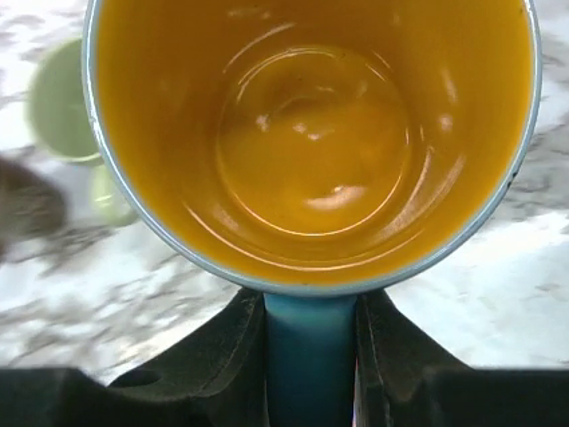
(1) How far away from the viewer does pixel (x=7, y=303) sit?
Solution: 0.450 m
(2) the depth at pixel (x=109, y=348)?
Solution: 0.417 m
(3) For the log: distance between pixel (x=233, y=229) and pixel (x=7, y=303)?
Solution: 0.384 m
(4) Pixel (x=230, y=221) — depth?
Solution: 0.140 m
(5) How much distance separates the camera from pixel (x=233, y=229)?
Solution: 0.137 m
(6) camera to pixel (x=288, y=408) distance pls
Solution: 0.122 m
